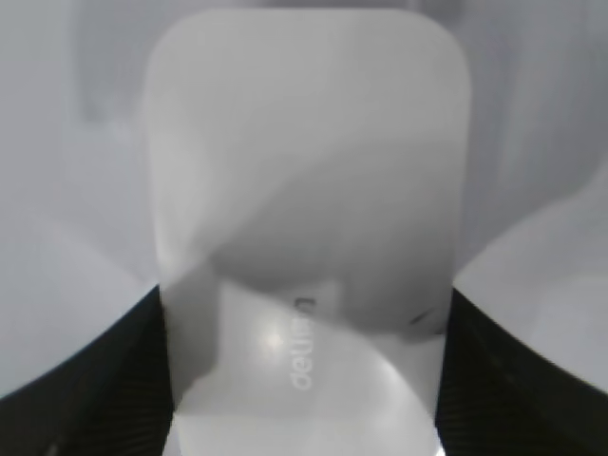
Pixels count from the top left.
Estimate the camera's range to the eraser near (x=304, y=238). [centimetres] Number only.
9.2
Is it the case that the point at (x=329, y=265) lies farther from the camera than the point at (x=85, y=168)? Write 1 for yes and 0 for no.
0
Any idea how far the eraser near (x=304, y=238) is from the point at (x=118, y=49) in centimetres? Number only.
6.0
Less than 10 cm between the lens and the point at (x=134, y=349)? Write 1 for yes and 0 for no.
1
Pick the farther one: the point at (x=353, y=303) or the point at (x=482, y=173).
point at (x=482, y=173)
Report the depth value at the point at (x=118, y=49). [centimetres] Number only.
10.5
